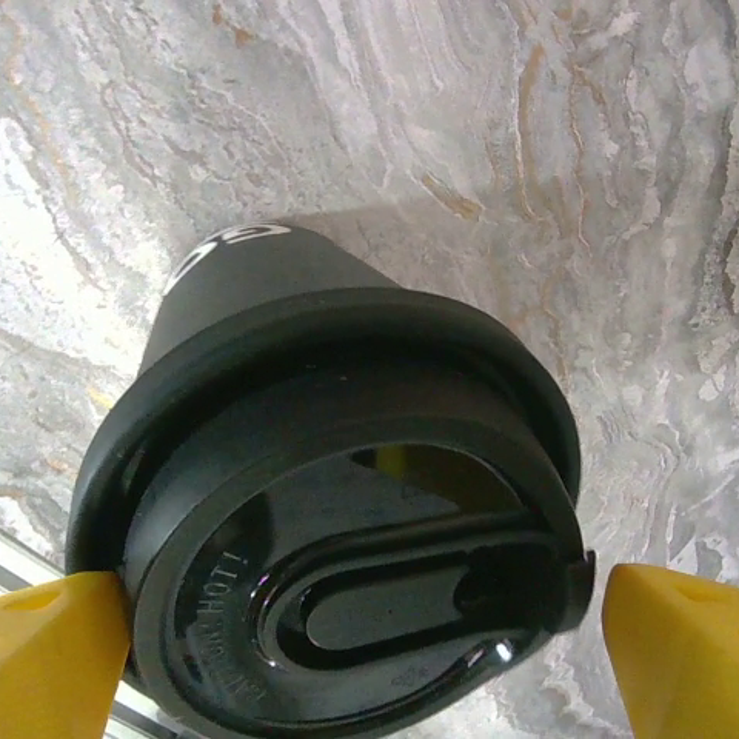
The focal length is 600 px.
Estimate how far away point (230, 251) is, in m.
0.156
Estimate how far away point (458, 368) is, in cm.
9.2
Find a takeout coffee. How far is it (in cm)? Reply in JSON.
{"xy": [328, 401], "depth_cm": 7.9}
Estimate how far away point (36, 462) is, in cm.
20.6
